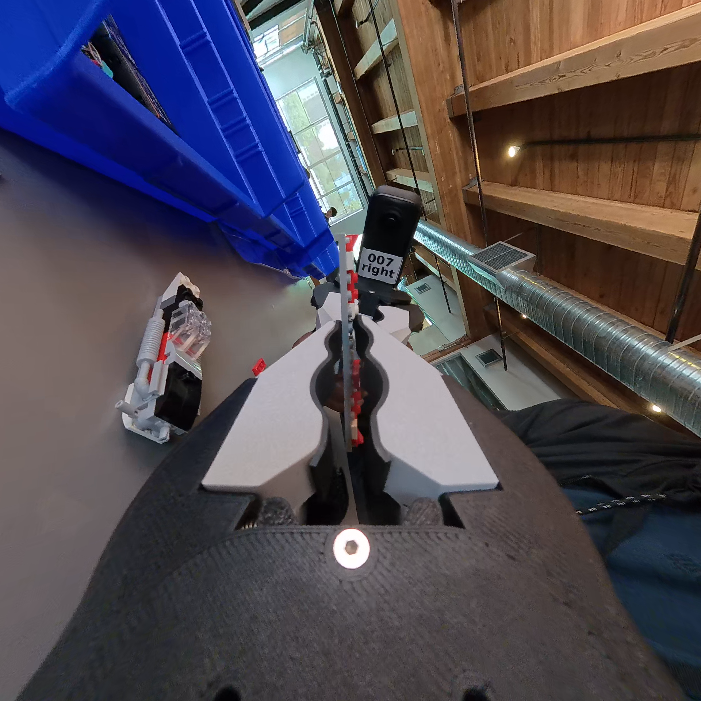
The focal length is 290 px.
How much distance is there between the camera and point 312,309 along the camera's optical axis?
63.9 centimetres

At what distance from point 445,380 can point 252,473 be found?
0.062m

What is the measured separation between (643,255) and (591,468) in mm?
3648

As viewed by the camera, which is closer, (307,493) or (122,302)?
(307,493)

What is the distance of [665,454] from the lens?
0.309 m

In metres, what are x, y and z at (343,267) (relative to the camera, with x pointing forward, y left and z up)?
(0.137, 0.003, 0.039)

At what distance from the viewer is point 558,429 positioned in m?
0.370

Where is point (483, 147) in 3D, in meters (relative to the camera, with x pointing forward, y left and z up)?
(4.235, -1.911, 2.920)

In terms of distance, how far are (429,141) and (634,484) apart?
17.433 ft

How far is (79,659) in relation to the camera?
42 millimetres

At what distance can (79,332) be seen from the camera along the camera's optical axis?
0.113 metres

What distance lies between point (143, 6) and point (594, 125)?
12.545 ft

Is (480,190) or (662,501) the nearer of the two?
(662,501)

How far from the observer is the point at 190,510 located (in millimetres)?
60

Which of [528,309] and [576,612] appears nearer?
[576,612]

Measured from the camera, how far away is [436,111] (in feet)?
13.824

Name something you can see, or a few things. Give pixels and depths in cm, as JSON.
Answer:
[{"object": "grey plate", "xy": [346, 273], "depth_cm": 13.8}]

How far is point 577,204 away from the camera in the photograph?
2998 millimetres
